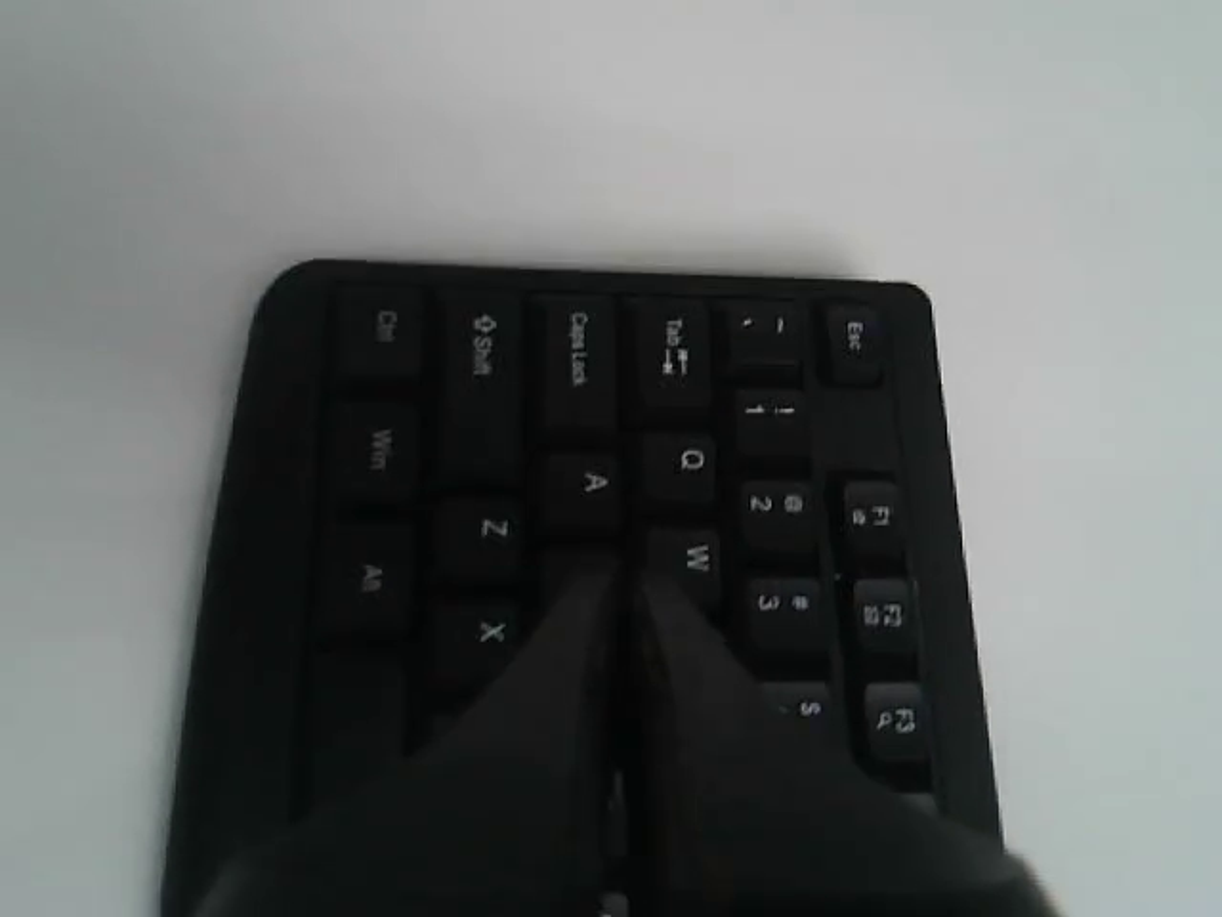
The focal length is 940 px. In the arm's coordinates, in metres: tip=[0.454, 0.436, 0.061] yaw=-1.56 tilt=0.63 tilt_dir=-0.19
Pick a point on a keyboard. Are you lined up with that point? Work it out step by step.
Keyboard: at (455, 434)
Where the gripper would land if it went straight down: (561, 678)
Error right in the picture ~ -0.024 m
Error up in the picture ~ 0.044 m
Picture right, in the arm's axes = (cos(yaw), sin(yaw)) = (cos(-1.56), sin(-1.56)) = (0.011, -1.000)
Picture up, in the arm's axes = (-sin(yaw), cos(yaw)) = (1.000, 0.011)
Move = error right * picture right + error up * picture up = -0.024 * (0.011, -1.000) + 0.044 * (1.000, 0.011) = (0.044, 0.024) m
Goal = tip + move = (0.454, 0.436) + (0.044, 0.024) = (0.498, 0.460) m
Length of the move = sqrt(0.044**2 + 0.024**2) = 0.050 m
Lined up (within 0.02 m)? 0.050 >= 0.02, so no
